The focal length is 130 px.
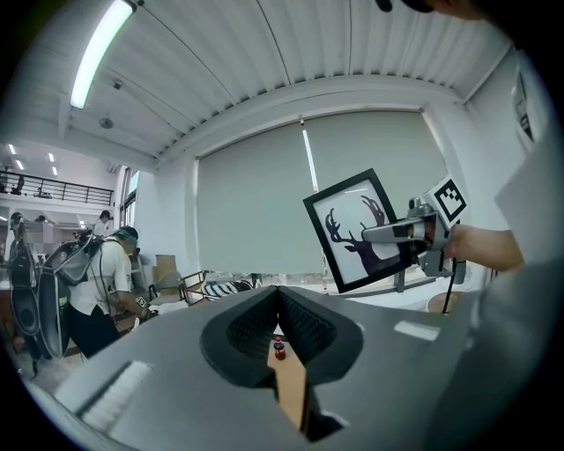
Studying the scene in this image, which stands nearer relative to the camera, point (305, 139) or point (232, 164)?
point (305, 139)

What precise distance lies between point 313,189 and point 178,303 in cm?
205.6

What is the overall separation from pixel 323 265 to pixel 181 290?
6.169 feet

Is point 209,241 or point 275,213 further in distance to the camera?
point 209,241

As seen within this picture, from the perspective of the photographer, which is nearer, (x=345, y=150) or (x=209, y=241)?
(x=345, y=150)

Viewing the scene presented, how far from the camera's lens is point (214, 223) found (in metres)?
1.737

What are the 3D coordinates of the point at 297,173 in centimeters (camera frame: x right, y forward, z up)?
(19.4, 141.6, 56.2)

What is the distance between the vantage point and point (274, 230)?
57.95 inches

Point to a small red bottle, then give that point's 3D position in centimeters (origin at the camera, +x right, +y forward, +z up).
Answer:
(278,346), at (-0.6, 58.7, -69.1)

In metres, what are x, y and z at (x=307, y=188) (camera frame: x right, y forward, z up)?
(0.290, 1.380, 0.371)

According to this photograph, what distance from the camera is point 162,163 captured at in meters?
1.925

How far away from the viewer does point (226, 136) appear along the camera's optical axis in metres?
1.573

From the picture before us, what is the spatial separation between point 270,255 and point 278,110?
5.807ft

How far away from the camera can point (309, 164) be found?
1378 mm

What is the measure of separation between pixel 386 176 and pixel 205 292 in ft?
7.114

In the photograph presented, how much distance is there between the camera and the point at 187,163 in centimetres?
174.6

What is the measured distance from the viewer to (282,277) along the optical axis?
174.7 cm

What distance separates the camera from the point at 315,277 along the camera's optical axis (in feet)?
5.193
